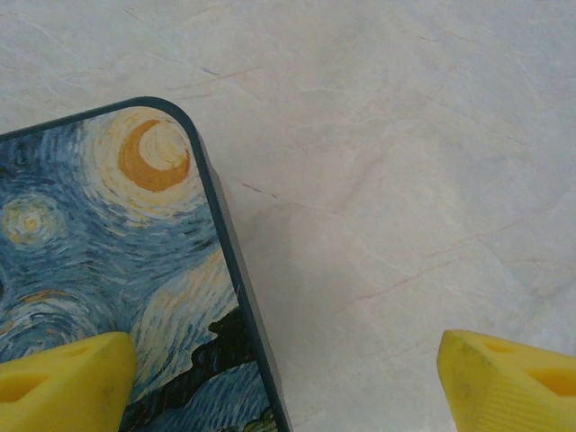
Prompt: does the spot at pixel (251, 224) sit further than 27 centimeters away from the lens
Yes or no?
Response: No

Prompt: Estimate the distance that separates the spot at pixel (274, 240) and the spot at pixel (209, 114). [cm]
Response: About 7.0 centimeters

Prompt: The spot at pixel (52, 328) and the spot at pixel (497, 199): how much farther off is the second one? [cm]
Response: About 9.1 centimeters

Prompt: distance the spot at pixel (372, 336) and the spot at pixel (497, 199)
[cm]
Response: About 9.5 centimeters

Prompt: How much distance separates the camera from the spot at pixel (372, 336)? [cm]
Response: About 17.2 centimeters

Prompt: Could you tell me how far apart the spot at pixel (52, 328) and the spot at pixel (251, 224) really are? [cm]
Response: About 9.7 centimeters

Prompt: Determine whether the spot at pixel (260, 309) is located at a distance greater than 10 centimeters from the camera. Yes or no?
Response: Yes

